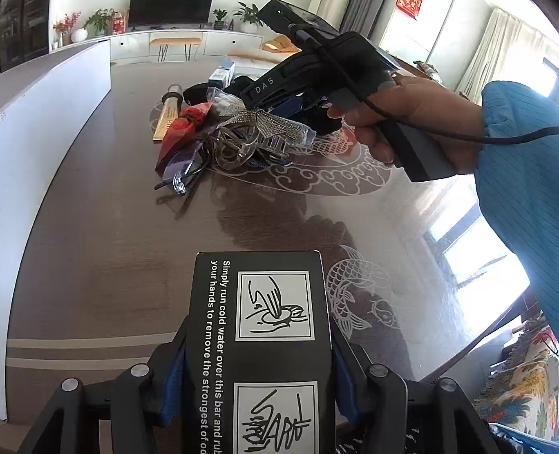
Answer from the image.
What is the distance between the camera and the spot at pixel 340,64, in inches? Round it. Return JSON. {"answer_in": 6}
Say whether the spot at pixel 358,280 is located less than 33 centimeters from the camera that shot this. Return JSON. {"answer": true}
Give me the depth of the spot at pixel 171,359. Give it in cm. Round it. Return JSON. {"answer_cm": 7}
